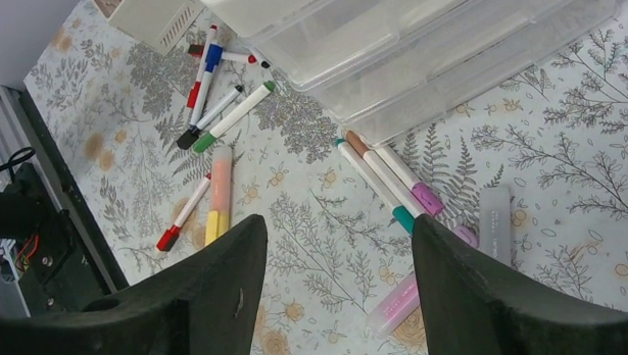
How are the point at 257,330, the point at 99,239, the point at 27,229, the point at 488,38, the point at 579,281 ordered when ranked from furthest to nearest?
1. the point at 27,229
2. the point at 99,239
3. the point at 257,330
4. the point at 579,281
5. the point at 488,38

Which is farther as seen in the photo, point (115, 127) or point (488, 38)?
point (115, 127)

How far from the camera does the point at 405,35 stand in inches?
10.33

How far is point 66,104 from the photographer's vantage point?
698 mm

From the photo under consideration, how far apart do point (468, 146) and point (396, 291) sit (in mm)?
139

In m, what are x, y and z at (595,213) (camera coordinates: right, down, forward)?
(0.212, 0.027, 0.318)

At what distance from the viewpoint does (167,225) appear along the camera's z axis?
1.757 feet

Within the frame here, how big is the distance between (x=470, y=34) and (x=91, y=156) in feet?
1.81

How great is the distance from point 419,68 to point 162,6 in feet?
1.27

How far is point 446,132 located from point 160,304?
35.1cm

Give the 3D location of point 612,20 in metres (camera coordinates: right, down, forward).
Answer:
(0.242, -0.127, 0.338)

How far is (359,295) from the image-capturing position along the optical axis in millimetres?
398

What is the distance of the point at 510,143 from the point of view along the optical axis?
0.36 meters

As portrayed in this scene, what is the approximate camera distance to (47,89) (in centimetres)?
73.7

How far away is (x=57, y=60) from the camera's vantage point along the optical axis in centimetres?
73.9

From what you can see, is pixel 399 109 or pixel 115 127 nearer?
pixel 399 109

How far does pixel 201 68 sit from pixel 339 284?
30.8 cm

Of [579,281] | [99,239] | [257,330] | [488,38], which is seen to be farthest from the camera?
[99,239]

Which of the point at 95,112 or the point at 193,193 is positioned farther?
the point at 95,112

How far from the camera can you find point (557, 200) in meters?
0.33

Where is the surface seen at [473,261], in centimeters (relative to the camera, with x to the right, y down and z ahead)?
(3.6, 1.9, 9.7)

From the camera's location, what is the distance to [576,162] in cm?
33.1

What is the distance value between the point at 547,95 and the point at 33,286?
682 millimetres
